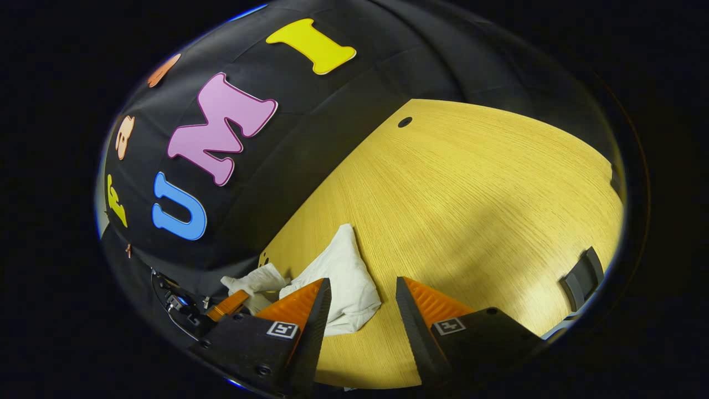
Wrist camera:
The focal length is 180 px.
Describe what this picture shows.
A wide-angle view past two black and orange gripper fingers shows a wooden table with a pale piece of fabric on it, beside a black backdrop decorated with colourful letters.

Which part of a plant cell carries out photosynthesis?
The chloroplast

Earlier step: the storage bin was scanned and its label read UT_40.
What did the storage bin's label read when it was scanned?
The storage bin's label read UT_40.

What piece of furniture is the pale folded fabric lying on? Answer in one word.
Table

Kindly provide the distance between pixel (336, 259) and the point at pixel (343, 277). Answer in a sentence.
The Euclidean distance from pixel (336, 259) to the point at pixel (343, 277) measures 4.4 cm.

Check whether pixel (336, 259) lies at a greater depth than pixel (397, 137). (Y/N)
N

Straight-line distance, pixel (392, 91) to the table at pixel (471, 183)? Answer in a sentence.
Pixel (392, 91) and the table at pixel (471, 183) sit about 58.3 cm from each other.

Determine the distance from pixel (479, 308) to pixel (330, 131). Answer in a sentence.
A string stretched from pixel (479, 308) to pixel (330, 131) would measure 67.5 cm.

